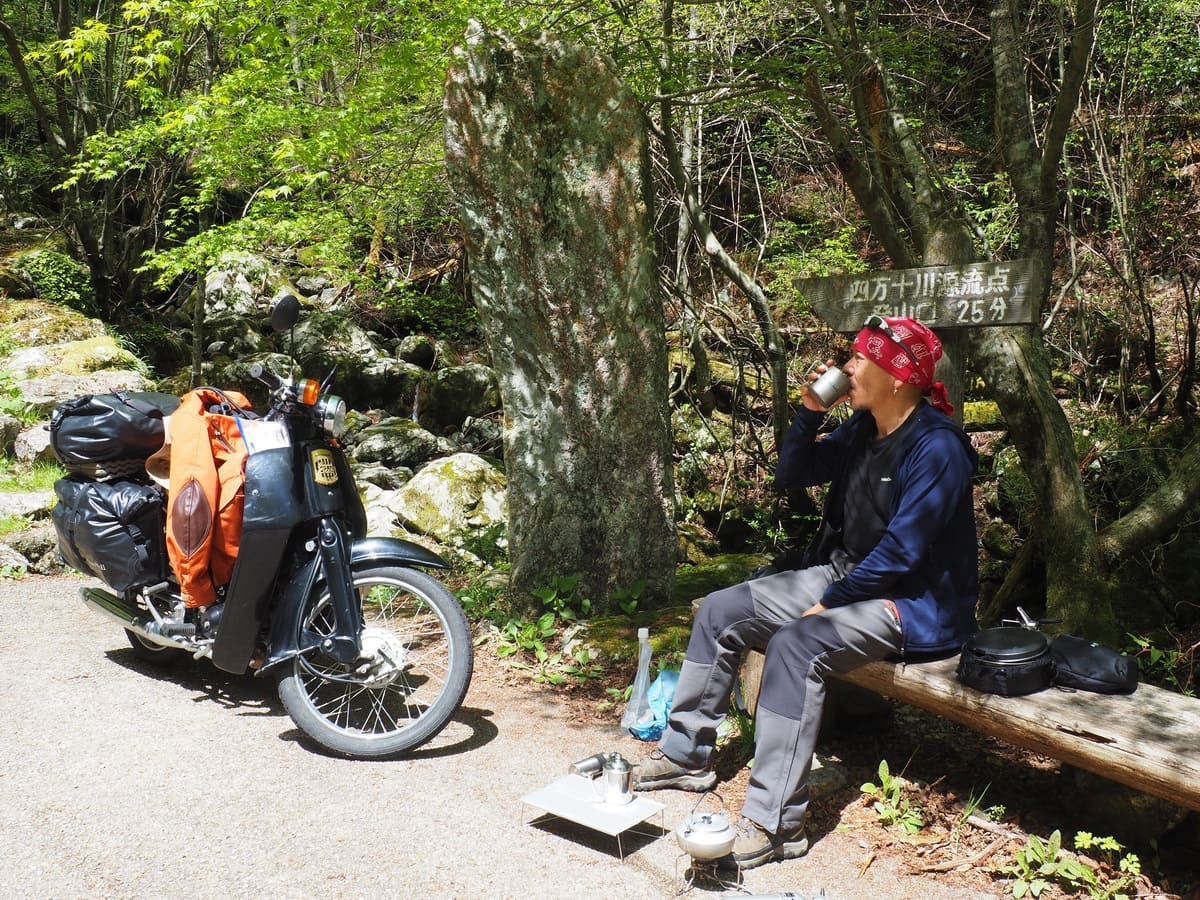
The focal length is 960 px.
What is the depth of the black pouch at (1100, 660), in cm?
310.0
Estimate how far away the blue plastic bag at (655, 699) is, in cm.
396.9
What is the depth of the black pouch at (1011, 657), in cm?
305.5
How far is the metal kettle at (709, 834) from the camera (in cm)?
285.9
